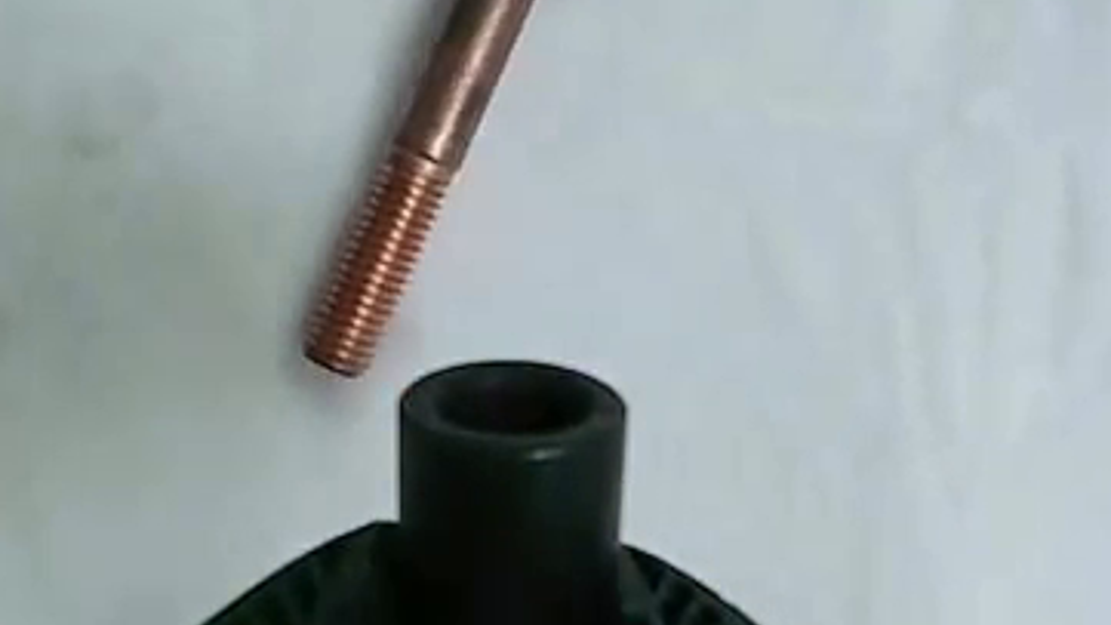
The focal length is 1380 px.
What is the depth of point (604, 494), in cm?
12.0
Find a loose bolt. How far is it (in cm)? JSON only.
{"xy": [466, 109], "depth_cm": 17.7}
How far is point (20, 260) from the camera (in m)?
0.180
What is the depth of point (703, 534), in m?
0.186
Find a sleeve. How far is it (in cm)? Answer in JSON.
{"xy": [509, 521], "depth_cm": 11.6}
